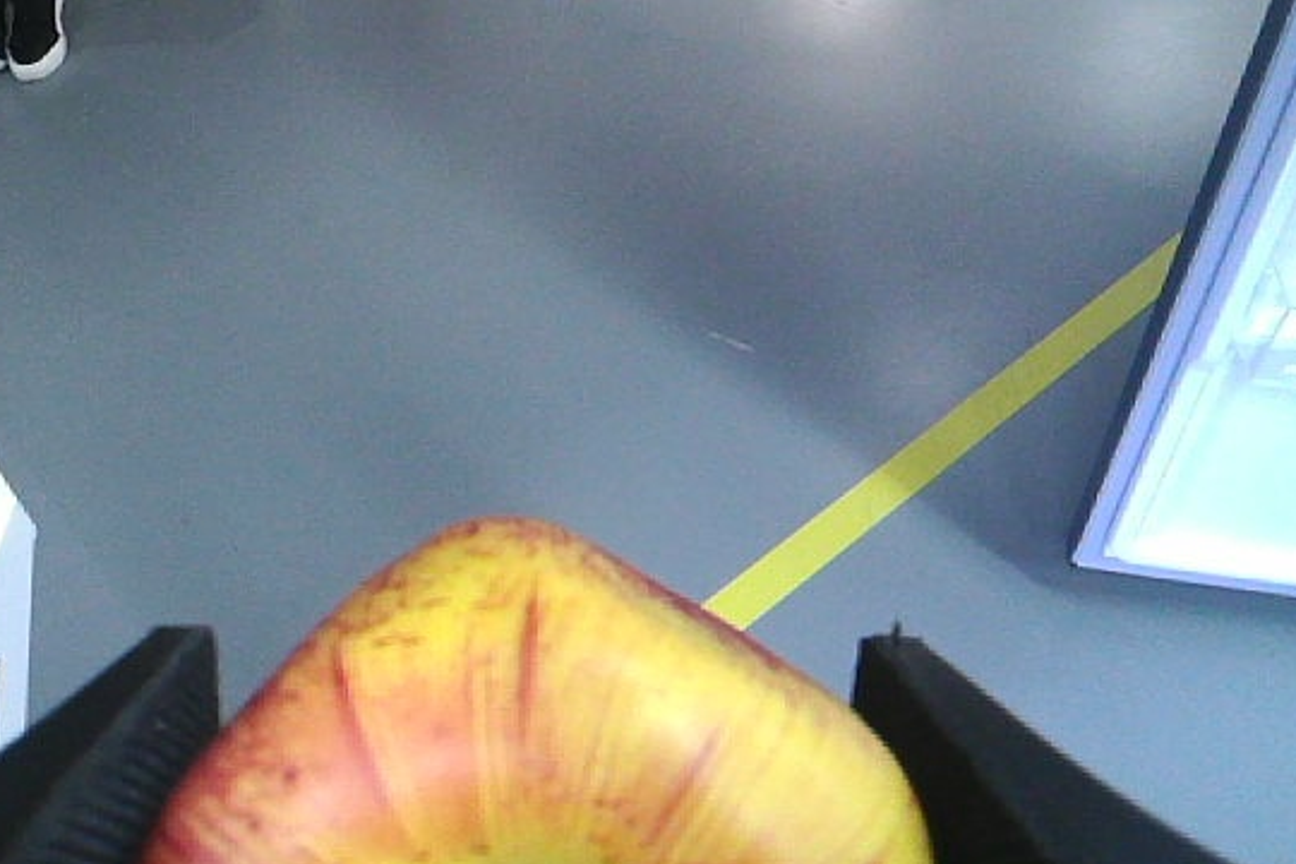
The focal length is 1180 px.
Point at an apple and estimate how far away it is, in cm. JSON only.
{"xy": [526, 795], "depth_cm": 8.8}
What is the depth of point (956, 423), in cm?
148.9
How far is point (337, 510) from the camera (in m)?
1.49
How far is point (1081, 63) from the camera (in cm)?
200.7
